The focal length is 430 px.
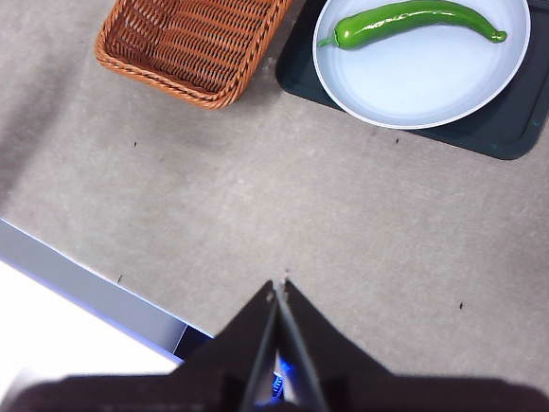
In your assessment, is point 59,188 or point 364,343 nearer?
point 364,343

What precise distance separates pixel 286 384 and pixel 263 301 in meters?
0.022

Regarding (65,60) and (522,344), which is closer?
(522,344)

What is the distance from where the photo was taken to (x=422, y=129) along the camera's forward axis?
1.358 ft

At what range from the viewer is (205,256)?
45.0 centimetres

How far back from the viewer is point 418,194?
0.405 metres

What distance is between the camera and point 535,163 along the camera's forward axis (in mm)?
384

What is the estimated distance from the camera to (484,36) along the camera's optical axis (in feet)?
1.344

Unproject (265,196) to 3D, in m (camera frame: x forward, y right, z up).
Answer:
(0.447, -0.009, 0.010)

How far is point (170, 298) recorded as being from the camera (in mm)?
449

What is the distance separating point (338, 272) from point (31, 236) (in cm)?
37.2

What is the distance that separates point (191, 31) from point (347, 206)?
28.2cm

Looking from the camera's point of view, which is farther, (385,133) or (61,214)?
(61,214)

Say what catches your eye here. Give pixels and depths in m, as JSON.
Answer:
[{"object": "plate", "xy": [423, 77], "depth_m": 0.425}, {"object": "pepper", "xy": [413, 19], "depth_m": 0.419}]

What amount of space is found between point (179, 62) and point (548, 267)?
0.432 meters

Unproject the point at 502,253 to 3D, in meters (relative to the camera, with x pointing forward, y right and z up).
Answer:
(0.373, 0.199, -0.041)

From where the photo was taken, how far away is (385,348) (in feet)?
1.250

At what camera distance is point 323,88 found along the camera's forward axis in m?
0.455
